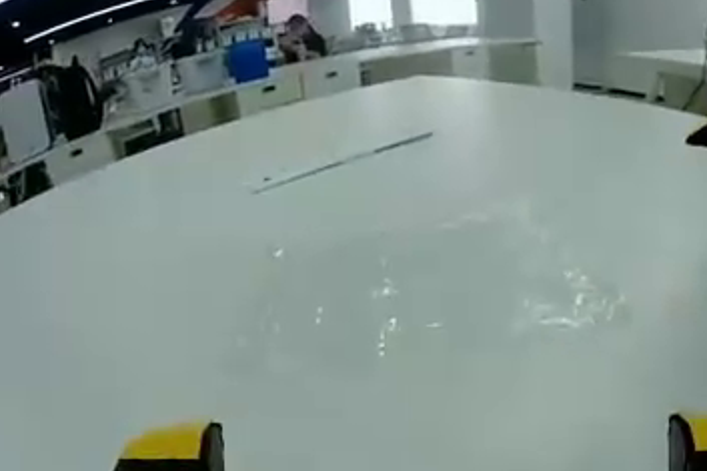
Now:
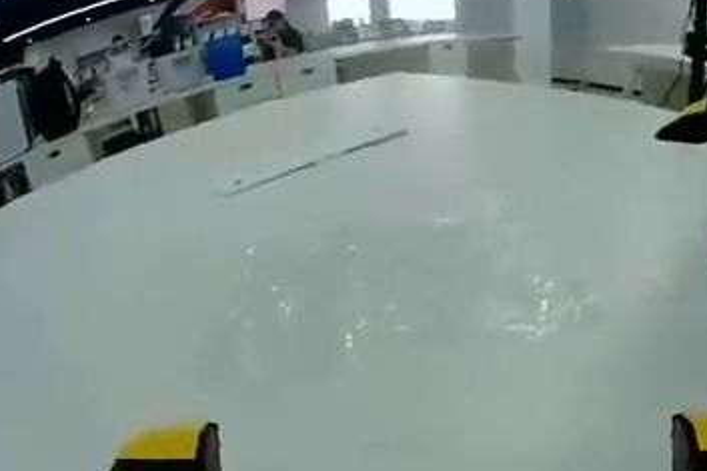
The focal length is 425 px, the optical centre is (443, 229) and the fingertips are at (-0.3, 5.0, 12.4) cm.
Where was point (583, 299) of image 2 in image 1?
[616, 298]
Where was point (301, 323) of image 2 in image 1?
[323, 322]
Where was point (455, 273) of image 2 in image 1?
[487, 269]
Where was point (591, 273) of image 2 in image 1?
[620, 273]
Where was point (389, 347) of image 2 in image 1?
[412, 347]
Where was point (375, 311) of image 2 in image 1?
[399, 311]
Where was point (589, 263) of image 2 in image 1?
[618, 263]
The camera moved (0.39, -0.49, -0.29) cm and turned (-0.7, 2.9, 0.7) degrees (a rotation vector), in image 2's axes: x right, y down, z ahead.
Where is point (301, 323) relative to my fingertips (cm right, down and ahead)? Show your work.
In image 1: (323, 322)
Lens distortion: small
Corrected for the turn = (323, 322) rotated by (0.7, -2.9, -0.7) degrees = (301, 320)
Parallax in y = 320 - 323 = -3 px, too small to triangulate
Estimated depth ~ 26.2 cm
Right of the camera ~ -9.3 cm
Down from the camera ~ 6.2 cm
From the fingertips = (right, down, depth) - fingertips = (-9.3, 6.2, 26.2) - (-0.3, 5.0, 12.4) = (-9.0, 1.2, 13.8) cm
Would closing now pinch that exact spot? no
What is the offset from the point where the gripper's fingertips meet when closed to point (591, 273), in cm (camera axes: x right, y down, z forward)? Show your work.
In image 1: (620, 273)
Lens distortion: small
Corrected for the turn = (620, 273) rotated by (0.7, -2.9, -0.7) degrees = (596, 265)
Parallax in y = 265 - 273 = -8 px, too small to triangulate
Estimated depth ~ 29.3 cm
Right of the camera ~ 10.7 cm
Down from the camera ~ 3.2 cm
From the fingertips = (right, down, depth) - fingertips = (10.7, 3.2, 29.3) - (-0.3, 5.0, 12.4) = (11.0, -1.8, 16.9) cm
Would closing now pinch that exact spot? no
